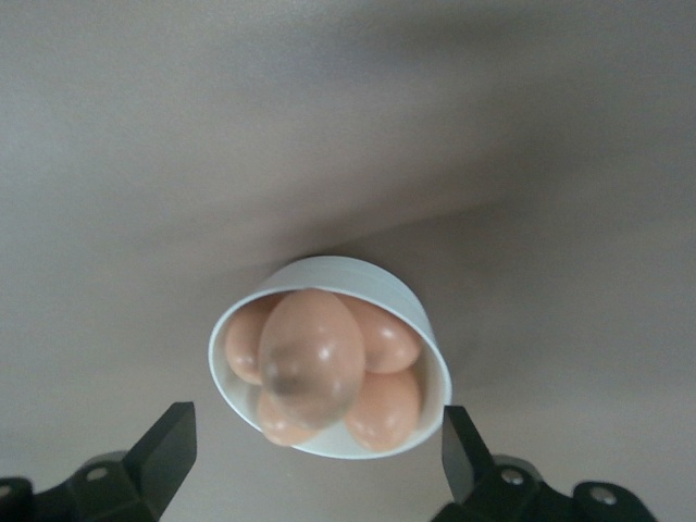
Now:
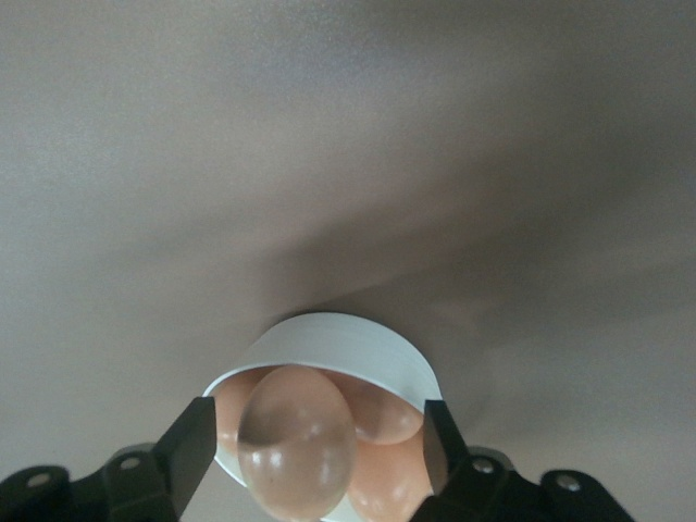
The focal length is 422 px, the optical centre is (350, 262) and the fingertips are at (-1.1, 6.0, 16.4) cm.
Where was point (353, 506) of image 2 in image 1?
[349, 429]
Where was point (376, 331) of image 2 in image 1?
[380, 272]
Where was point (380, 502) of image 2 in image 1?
[374, 428]
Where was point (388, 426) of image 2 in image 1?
[387, 357]
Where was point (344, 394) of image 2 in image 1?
[355, 318]
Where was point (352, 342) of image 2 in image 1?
[361, 276]
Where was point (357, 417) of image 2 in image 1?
[366, 339]
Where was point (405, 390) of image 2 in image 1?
[407, 317]
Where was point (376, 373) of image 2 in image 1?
[384, 300]
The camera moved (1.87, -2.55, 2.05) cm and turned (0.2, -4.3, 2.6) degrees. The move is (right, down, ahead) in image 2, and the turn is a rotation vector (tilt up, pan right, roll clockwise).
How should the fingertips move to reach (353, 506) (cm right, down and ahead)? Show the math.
In image 1: (349, 429)
Lens distortion: small
Without the rotation = (349, 429) rotated by (-0.2, 4.3, -2.6) degrees = (388, 430)
Shift in y = 430 - 506 = -76 px
Pixels from centre = 430 - 262 = 168 px
Depth = (focal length · move down - pixels from centre · move ahead) / shift = (422 · (-2.55) - 168 · 2.05) / (-76) = (-1076.1 - 344.4) / (-76) = -1420.5 / (-76) = 18.7 cm
Right of the camera = (x - centre x) · depth / focal length = (353 - 350) · 18.7 / 422 = 0.1 cm
Down from the camera = (y - centre y) · depth / focal length = (506 - 262) · 18.7 / 422 = 10.8 cm
From the fingertips = (right, down, depth) - fingertips = (0.1, 10.8, 18.7) - (-1.1, 6.0, 16.4) = (1.2, 4.8, 2.3) cm
Between the fingers? no
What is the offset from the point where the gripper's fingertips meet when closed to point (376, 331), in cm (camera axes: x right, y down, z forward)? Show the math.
In image 1: (380, 272)
Lens distortion: small
Without the rotation = (380, 272) rotated by (-0.2, 4.3, -2.6) degrees = (413, 271)
Shift in y = 271 - 331 = -60 px
Pixels from centre = 271 - 262 = 9 px
Depth = (focal length · move down - pixels from centre · move ahead) / shift = (422 · (-2.55) - 9 · 2.05) / (-60) = (-1076.1 - 18.45) / (-60) = -1094.55 / (-60) = 18.2 cm
Right of the camera = (x - centre x) · depth / focal length = (376 - 350) · 18.2 / 422 = 1.1 cm
Down from the camera = (y - centre y) · depth / focal length = (331 - 262) · 18.2 / 422 = 3.0 cm
From the fingertips = (right, down, depth) - fingertips = (1.1, 3.0, 18.2) - (-1.1, 6.0, 16.4) = (2.2, -3.0, 1.8) cm
Between the fingers? no
